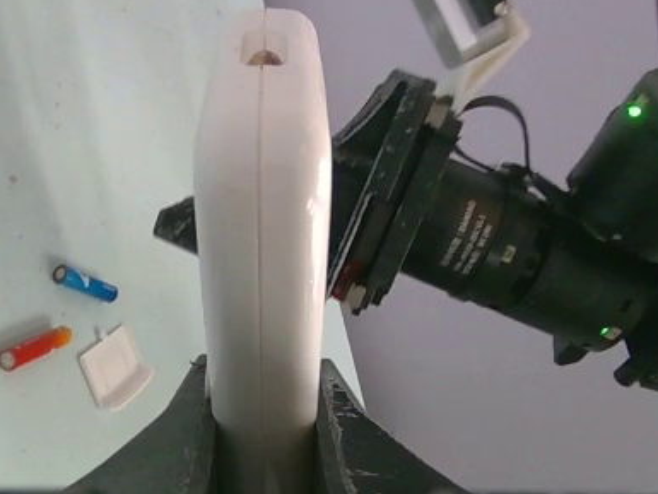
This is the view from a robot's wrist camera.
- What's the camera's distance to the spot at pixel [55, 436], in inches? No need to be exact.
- about 12 in
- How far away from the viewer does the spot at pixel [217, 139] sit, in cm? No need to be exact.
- about 8 cm
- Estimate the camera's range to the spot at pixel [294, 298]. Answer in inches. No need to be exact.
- about 4 in
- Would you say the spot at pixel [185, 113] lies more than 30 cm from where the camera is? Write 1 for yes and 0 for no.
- 1
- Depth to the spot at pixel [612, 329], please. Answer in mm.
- about 301 mm
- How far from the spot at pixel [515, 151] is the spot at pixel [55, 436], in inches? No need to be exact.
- about 26 in
